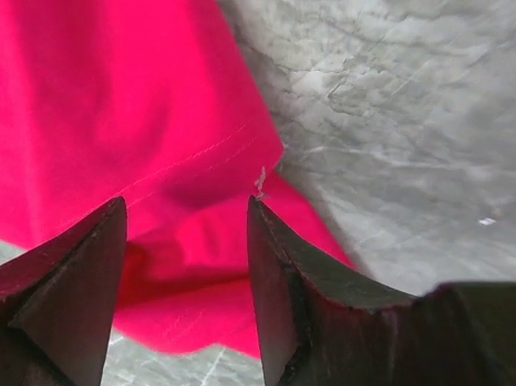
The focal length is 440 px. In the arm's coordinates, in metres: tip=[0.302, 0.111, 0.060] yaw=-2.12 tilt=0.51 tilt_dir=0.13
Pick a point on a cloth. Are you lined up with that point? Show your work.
Cloth: pixel (40, 62)
Going straight down, the gripper lands at: (213, 166)
Error right in the picture ≈ -0.077 m
Error up in the picture ≈ 0.035 m
Picture right, in the arm's axes = (cos(yaw), sin(yaw)) = (cos(-2.12), sin(-2.12)) = (-0.522, -0.853)
Picture up, in the arm's axes = (-sin(yaw), cos(yaw)) = (0.853, -0.522)
Move = error right × picture right + error up × picture up = -0.077 × (-0.522, -0.853) + 0.035 × (0.853, -0.522) = (0.070, 0.047) m
Goal = tip + move = (0.302, 0.111) + (0.070, 0.047) = (0.372, 0.158) m
Length of the move = √(0.070² + 0.047²) = 0.084 m
Lined up (within 0.02 m)? 0.084 ≥ 0.02, so no
